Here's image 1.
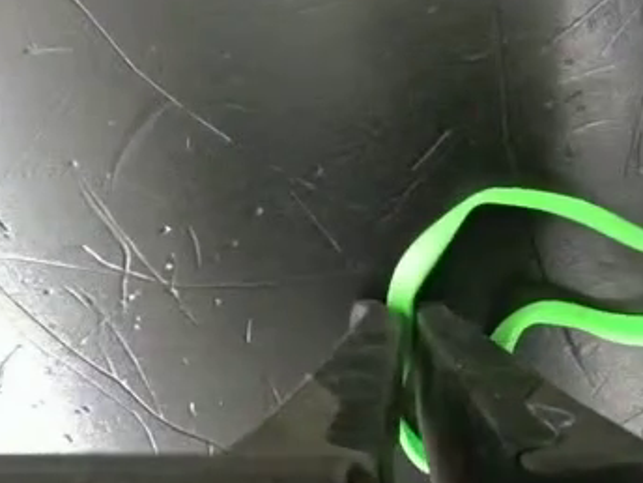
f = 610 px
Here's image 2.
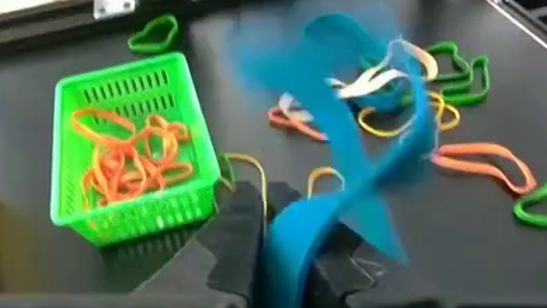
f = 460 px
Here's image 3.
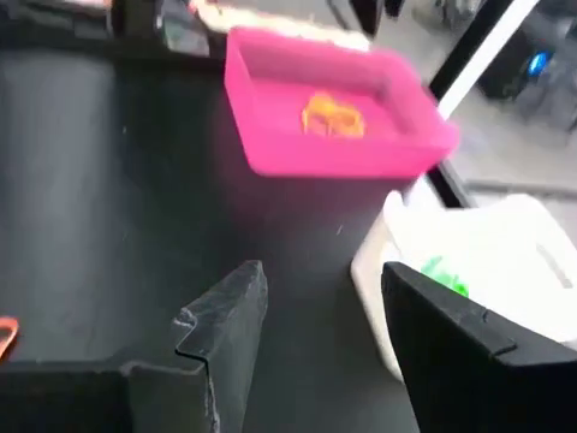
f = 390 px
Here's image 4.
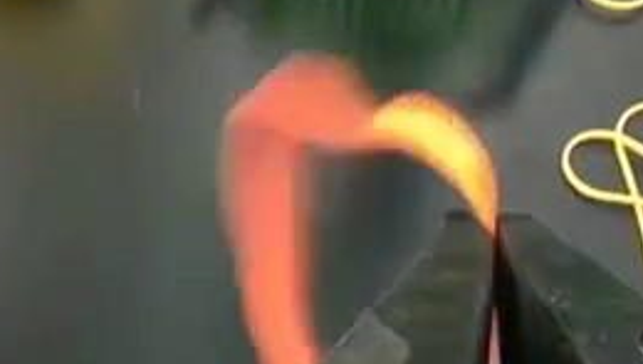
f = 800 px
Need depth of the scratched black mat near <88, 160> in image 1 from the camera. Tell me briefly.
Maybe 0.102 meters.

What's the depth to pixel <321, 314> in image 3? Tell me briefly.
Depth: 0.327 meters.

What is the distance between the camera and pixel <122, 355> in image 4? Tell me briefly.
0.261 meters, roughly.

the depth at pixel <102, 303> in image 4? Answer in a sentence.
That's 0.267 meters.

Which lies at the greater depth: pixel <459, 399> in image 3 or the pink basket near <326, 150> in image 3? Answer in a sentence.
The more distant is the pink basket near <326, 150> in image 3.

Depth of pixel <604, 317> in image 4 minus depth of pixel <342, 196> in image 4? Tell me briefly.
-0.211 meters.

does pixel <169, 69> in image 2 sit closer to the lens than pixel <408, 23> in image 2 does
yes

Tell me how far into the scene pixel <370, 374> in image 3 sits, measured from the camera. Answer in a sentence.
That's 0.307 meters.

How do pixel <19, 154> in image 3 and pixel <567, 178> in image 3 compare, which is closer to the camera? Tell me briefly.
Pixel <19, 154> in image 3, it seems.

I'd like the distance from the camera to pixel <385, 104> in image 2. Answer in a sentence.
I'd estimate 0.406 meters.

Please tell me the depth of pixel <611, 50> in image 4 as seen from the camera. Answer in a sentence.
The camera is 0.305 meters from pixel <611, 50> in image 4.

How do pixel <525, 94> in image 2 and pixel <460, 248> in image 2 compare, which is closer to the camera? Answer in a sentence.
I'd say pixel <460, 248> in image 2.

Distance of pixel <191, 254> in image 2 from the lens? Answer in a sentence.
Pixel <191, 254> in image 2 sits about 0.069 meters away.

